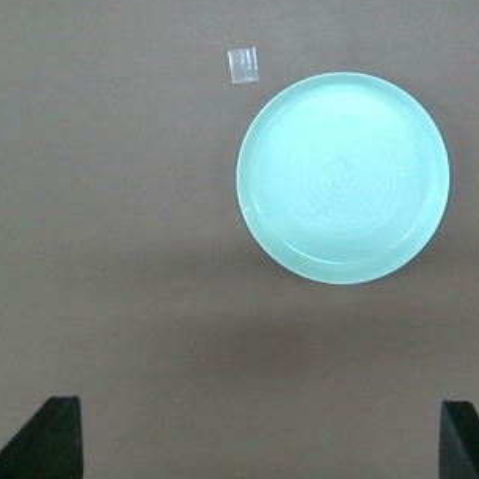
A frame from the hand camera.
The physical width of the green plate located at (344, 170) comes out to 18.5cm.
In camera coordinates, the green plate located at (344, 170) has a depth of 54.2cm.
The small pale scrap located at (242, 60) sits 53.8cm from the camera.
